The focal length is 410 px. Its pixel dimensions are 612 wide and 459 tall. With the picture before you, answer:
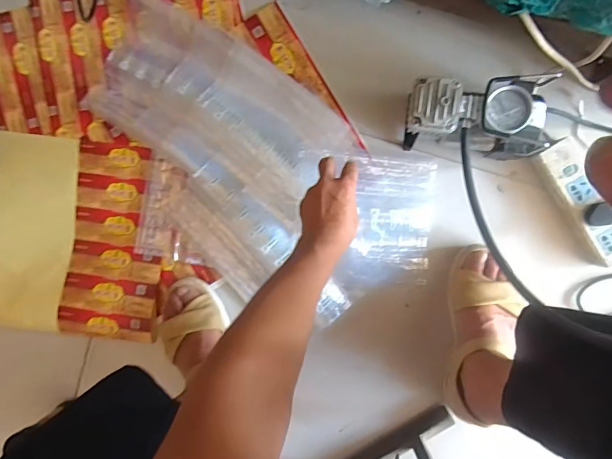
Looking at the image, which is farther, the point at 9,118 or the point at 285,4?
the point at 9,118

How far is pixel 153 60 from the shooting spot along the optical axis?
0.655m

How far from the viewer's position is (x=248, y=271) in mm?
649

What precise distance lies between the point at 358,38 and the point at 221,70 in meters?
0.215

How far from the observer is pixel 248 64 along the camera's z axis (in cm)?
62.3

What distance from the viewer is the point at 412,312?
0.632 m

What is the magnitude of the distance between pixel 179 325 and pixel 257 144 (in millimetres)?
297

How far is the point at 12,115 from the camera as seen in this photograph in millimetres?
709

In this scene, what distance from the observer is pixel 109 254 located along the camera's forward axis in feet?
2.255

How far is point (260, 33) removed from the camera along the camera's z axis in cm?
63.8

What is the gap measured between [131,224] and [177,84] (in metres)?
0.239

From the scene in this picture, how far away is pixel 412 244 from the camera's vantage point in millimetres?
619

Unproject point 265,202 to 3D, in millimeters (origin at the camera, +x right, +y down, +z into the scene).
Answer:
(-62, -40, 628)

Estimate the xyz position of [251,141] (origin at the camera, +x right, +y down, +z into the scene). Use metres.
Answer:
(-0.082, -0.133, 0.623)

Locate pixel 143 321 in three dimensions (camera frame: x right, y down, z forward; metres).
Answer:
(-0.264, 0.151, 0.666)

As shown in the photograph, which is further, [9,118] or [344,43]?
[9,118]

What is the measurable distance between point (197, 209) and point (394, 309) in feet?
1.155

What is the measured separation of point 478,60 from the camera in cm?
57.7

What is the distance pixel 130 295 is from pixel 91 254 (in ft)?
0.325

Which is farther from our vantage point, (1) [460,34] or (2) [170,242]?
(2) [170,242]

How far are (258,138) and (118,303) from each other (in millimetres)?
346
